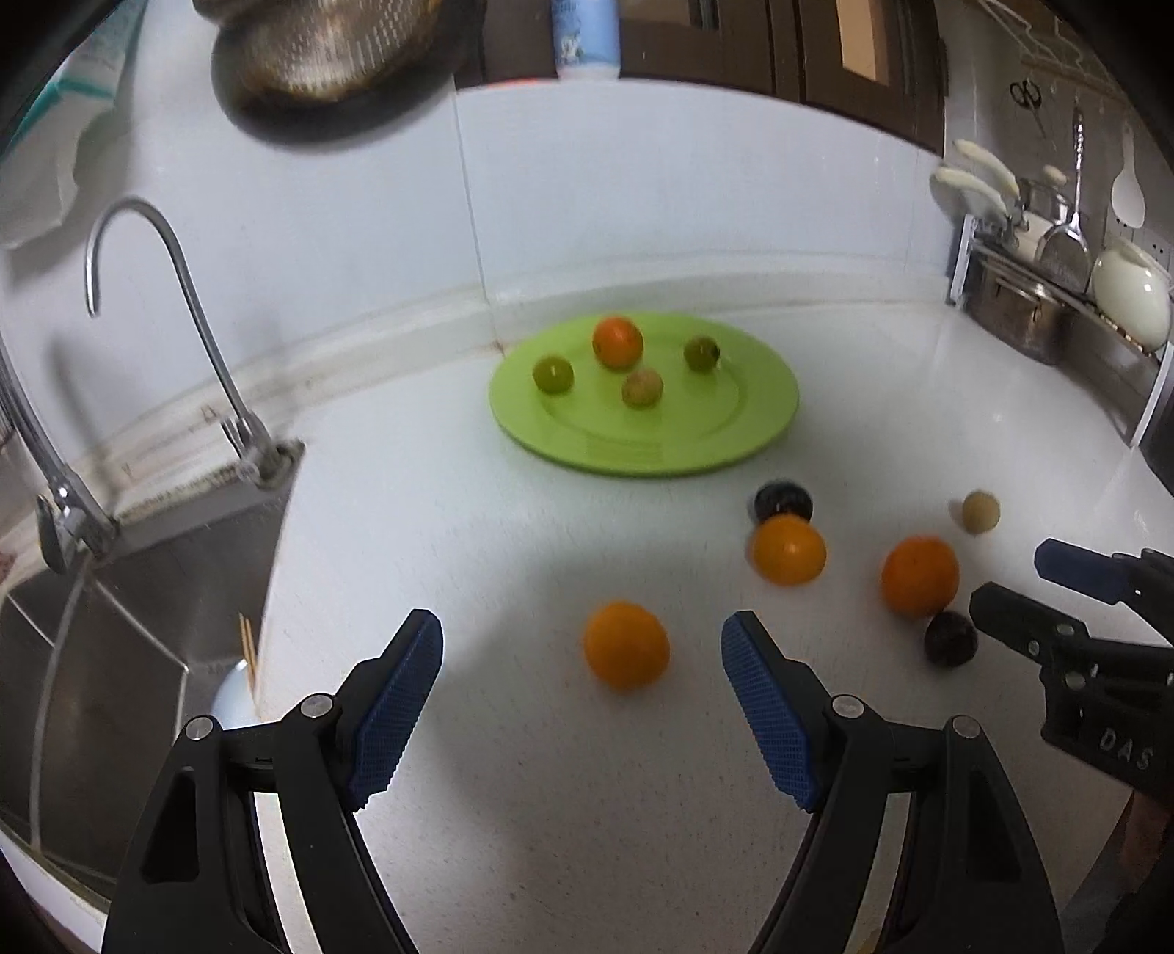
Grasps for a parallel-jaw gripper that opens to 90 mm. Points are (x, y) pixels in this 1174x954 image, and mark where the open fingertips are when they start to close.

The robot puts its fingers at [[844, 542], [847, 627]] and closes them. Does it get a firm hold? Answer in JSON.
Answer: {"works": false, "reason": "misses"}

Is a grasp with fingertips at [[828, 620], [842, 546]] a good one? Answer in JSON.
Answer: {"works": false, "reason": "slips"}

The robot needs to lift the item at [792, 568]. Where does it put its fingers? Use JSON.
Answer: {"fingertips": [[726, 555], [841, 580]]}

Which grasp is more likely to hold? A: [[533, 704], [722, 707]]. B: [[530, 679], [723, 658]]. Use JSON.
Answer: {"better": "B", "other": "slips"}

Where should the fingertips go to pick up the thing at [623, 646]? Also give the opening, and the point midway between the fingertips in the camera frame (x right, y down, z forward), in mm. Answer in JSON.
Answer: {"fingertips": [[560, 656], [692, 655]], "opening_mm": 53, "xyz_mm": [18, 64, 173]}

